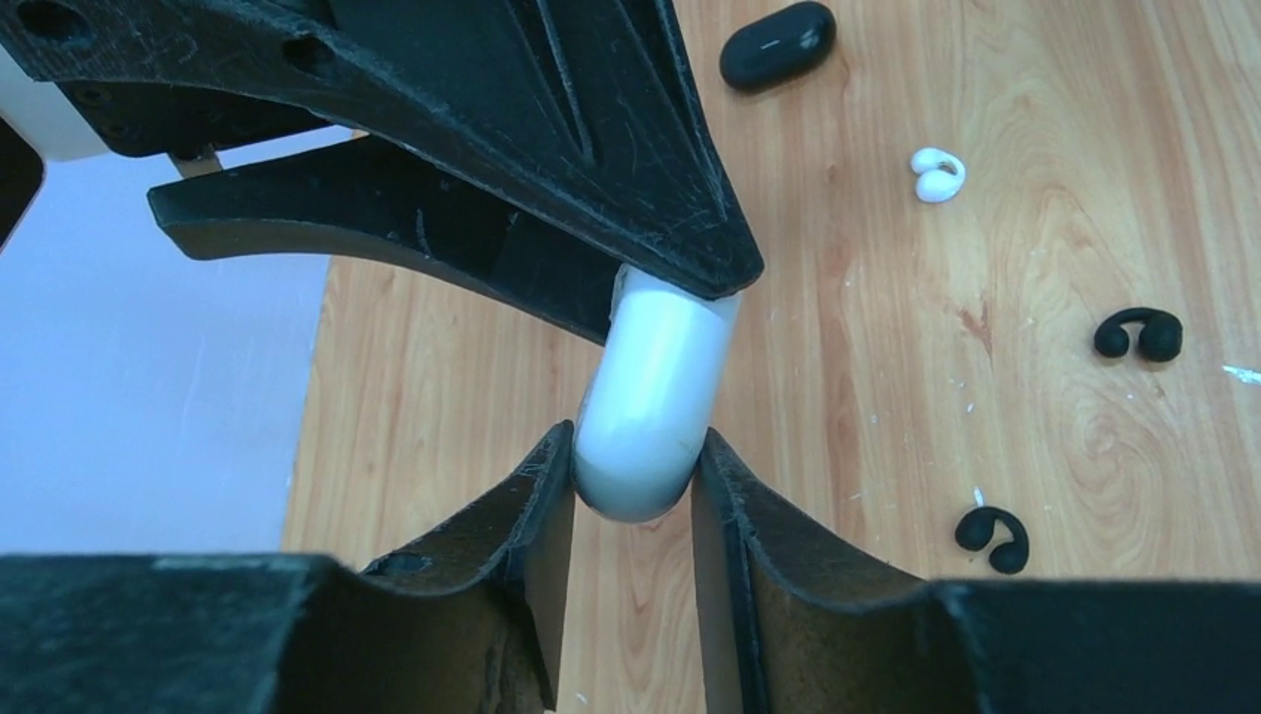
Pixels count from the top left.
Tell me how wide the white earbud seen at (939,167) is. 22mm.
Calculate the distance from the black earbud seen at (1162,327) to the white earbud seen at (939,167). 117mm.
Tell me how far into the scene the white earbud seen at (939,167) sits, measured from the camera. 304mm.
